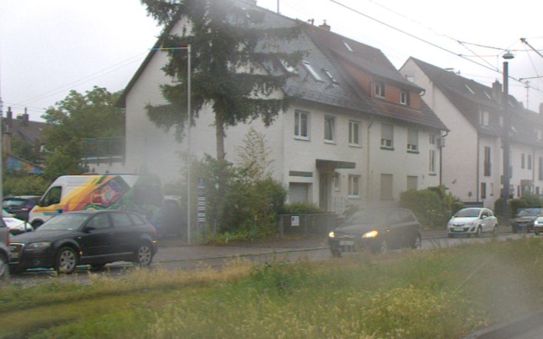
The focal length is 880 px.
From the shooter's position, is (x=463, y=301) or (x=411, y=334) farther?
(x=463, y=301)

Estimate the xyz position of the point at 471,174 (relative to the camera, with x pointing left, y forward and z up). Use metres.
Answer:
(-15.37, 66.89, -0.37)

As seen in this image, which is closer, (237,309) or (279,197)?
(237,309)

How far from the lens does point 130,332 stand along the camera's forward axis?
933cm

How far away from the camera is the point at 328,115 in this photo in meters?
46.8

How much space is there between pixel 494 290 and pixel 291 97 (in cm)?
2637

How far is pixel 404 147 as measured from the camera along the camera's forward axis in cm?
5501

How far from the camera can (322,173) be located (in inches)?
1834

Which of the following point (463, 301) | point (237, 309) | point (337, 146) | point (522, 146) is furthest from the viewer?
point (522, 146)

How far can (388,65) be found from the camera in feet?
203

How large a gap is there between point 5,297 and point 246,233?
22.4 meters

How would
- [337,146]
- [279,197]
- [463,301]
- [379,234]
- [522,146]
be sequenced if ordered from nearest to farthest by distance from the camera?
[463,301] < [379,234] < [279,197] < [337,146] < [522,146]

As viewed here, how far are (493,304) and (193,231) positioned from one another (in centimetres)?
2645

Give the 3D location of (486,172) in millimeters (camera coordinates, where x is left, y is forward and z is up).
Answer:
(-16915, 68301, -169)

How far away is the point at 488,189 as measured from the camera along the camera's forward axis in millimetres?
68774

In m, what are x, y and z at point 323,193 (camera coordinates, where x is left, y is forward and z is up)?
(-2.73, 46.60, -1.22)

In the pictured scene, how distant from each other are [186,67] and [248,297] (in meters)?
28.1

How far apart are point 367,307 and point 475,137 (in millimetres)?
59048

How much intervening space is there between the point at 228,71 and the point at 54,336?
26923mm

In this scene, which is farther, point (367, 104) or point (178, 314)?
point (367, 104)

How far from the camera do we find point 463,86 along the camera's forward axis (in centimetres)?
7611

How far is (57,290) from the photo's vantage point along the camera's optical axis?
1356 cm

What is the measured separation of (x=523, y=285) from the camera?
13.1m
